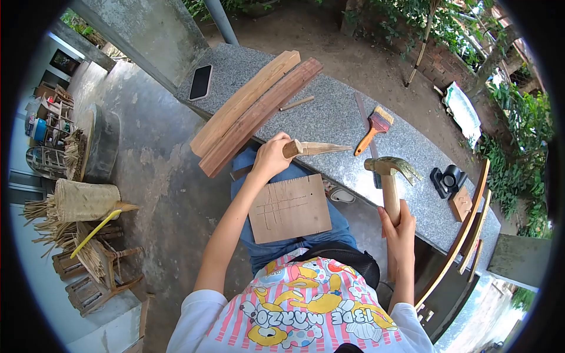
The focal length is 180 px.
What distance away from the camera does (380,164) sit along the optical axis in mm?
283

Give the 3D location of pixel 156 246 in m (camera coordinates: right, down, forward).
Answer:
(-1.034, 0.544, 1.100)

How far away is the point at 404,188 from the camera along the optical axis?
1.469 feet

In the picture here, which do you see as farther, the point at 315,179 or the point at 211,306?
the point at 315,179

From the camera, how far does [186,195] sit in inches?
44.00

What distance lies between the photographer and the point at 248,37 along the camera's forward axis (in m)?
1.649

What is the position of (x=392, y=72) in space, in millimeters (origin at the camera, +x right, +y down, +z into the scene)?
(1214, -1212, 1511)

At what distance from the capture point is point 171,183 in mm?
1139

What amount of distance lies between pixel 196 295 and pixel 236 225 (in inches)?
6.92

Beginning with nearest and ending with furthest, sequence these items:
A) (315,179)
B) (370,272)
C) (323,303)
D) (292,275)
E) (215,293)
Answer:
(323,303)
(215,293)
(292,275)
(370,272)
(315,179)

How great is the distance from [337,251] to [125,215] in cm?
175.8

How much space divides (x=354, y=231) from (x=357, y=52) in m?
1.857

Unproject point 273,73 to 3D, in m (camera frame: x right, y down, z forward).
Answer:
(-0.034, -0.317, 0.474)

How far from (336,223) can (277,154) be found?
26.0 centimetres

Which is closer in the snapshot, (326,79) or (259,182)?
(259,182)

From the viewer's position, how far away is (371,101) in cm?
48.7

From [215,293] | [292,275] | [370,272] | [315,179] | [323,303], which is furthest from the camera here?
[315,179]

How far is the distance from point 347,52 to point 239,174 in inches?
74.78

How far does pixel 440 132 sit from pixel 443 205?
1660 mm

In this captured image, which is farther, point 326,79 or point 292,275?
point 326,79

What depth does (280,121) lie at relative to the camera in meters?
0.499

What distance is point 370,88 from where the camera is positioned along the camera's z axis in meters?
1.489

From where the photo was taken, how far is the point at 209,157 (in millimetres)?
468
